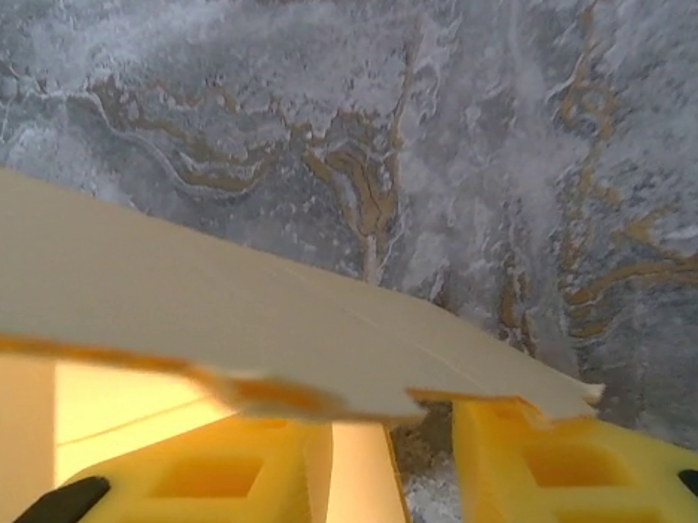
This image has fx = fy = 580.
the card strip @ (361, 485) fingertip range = 1.5 in
